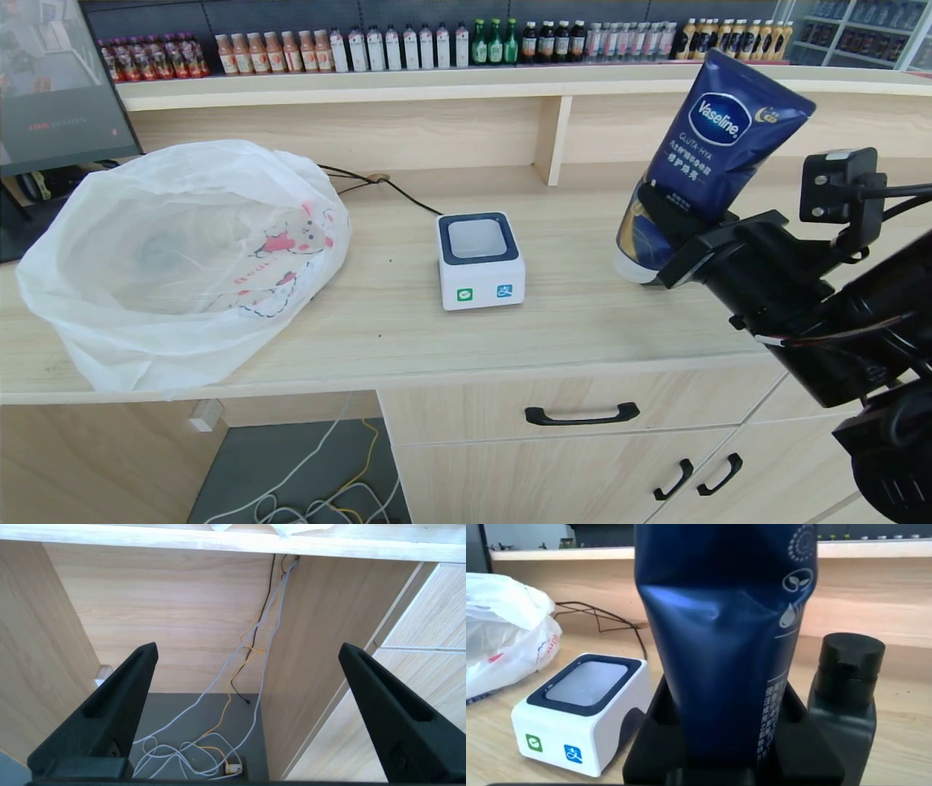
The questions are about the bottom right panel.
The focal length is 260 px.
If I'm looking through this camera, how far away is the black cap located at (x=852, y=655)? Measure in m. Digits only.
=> 0.122
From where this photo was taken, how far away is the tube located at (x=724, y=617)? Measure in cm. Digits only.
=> 4.7
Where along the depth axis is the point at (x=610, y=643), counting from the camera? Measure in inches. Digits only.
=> 20.3
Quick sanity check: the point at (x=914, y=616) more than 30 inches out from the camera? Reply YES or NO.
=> NO.
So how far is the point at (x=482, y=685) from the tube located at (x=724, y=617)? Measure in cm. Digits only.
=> 41.2
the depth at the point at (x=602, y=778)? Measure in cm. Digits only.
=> 22.9
